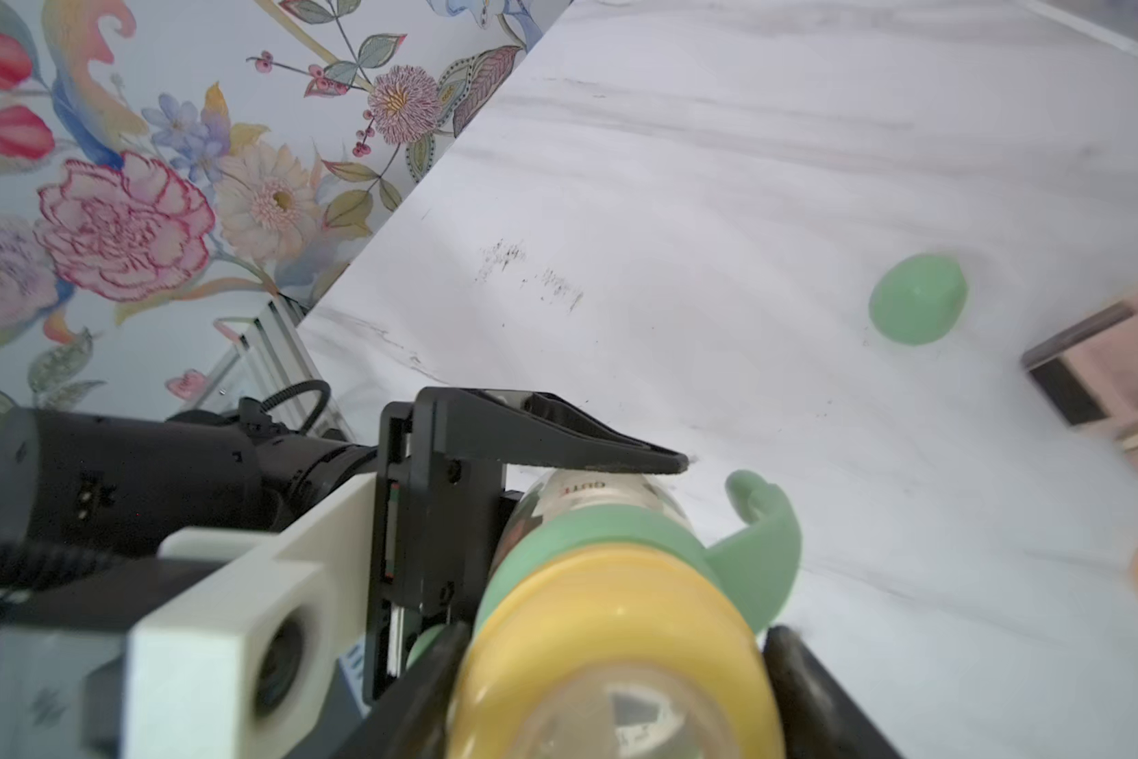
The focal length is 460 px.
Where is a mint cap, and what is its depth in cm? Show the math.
Location: (917, 298)
Edges: (891, 269), (950, 328)
Apparent size = √((950 - 891)² + (328 - 269)²) = 83 px
Real size ≈ 5.7 cm
Depth = focal length × real size / apparent size = 460 × 5.7 / 83 = 31.6 cm
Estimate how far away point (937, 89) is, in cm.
38.7
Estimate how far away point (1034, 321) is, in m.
0.332
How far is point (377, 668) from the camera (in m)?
0.157
